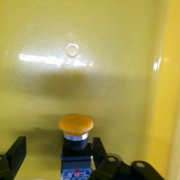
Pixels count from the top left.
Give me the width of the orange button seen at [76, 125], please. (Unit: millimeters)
Approx. 38mm
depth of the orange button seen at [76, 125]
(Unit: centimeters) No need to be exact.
Approx. 16cm
